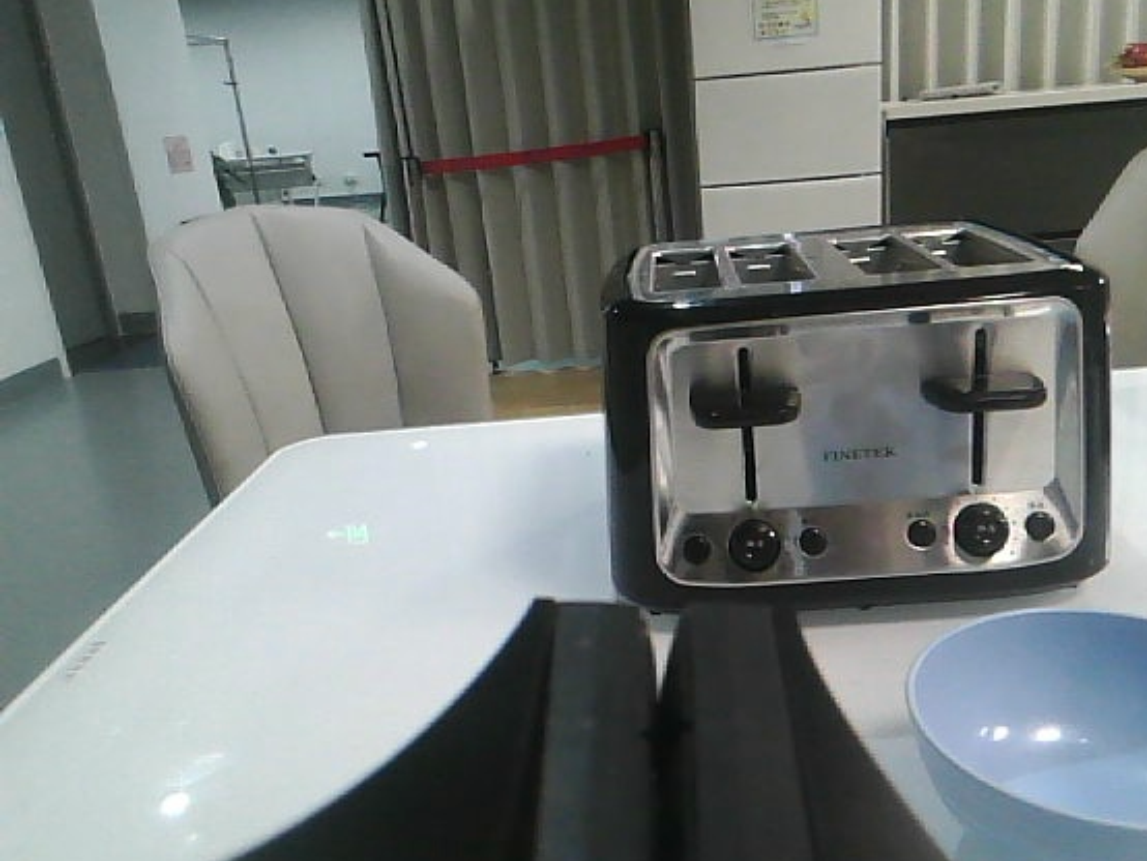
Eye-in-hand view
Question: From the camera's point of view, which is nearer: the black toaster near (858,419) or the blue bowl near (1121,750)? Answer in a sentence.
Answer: Comparing the black toaster near (858,419) and the blue bowl near (1121,750), the smaller distance from the camera belongs to the blue bowl.

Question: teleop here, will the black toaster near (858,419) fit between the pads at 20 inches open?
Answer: Yes

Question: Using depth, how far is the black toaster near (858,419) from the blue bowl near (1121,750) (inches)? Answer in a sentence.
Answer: The straight-line distance between the black toaster near (858,419) and the blue bowl near (1121,750) is 7.4 inches.

